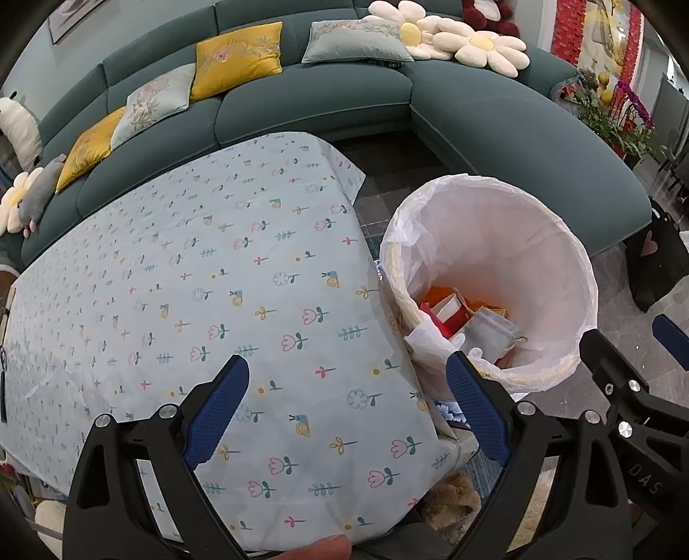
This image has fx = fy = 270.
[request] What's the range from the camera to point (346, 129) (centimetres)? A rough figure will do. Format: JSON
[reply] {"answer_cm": 84}
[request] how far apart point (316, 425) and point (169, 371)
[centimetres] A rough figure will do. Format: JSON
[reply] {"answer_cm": 16}
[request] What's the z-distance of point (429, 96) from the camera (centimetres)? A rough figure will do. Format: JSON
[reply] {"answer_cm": 67}
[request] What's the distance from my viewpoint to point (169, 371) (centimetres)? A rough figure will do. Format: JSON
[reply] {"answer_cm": 21}
